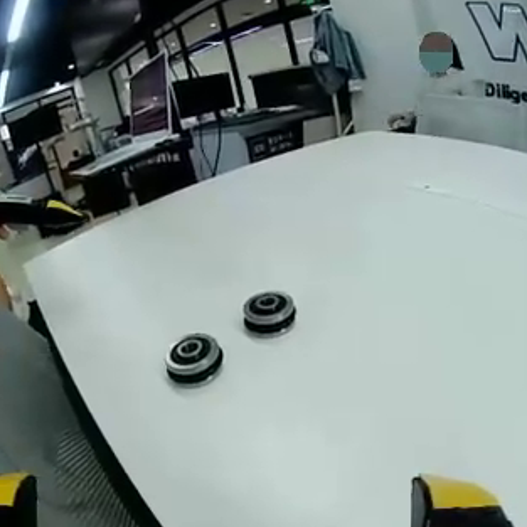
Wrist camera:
grip width for one of the wheels = 4.2 cm
the wheels distance to camera = 25.5 cm
